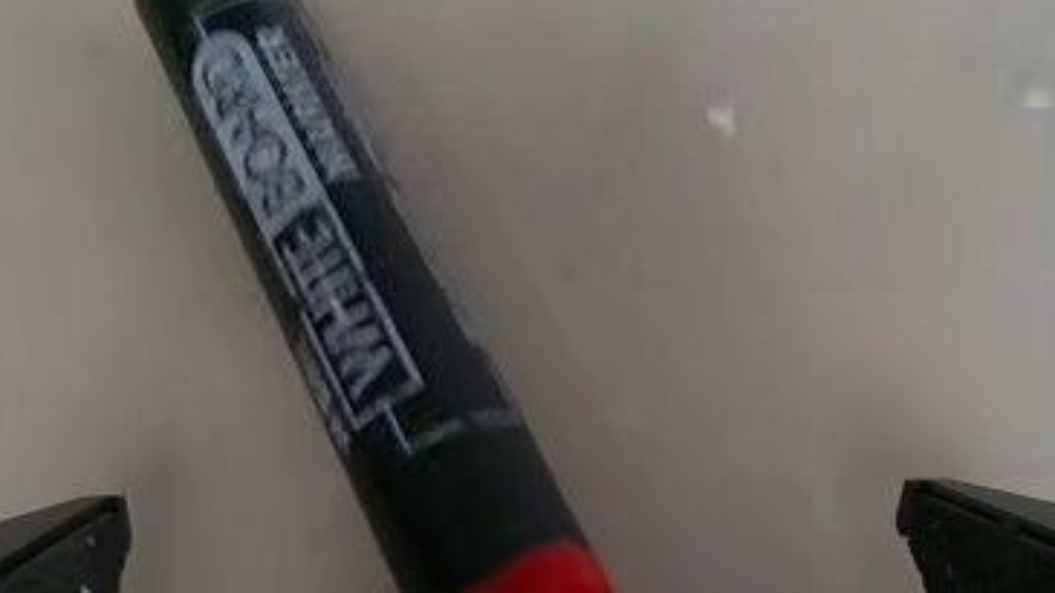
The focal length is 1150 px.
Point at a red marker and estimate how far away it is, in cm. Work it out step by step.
Pixel: (420, 417)
Edge pixels: (347, 476), (511, 397)
Size in the image = sqrt((511 - 347)^2 + (476 - 397)^2) = 182 px
Actual size: about 1.9 cm
Depth = focal length * actual size / size in the image = 1150 * 1.9 / 182 = 12.0 cm
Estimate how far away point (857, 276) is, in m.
0.134
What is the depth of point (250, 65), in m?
0.134
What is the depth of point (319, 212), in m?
0.125
